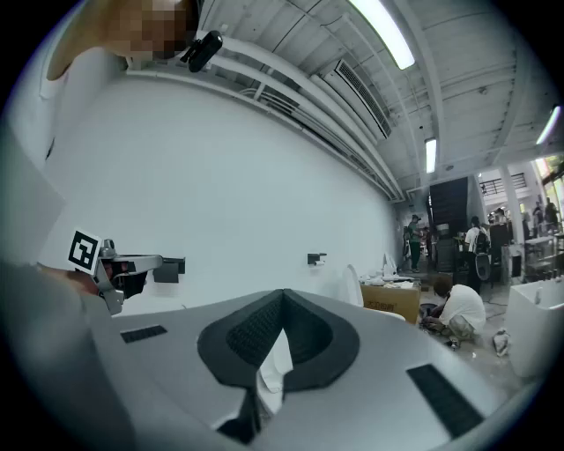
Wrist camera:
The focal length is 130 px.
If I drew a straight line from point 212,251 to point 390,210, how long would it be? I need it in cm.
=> 506.2
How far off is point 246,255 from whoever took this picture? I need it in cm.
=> 89.5
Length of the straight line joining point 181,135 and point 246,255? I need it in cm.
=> 100.8
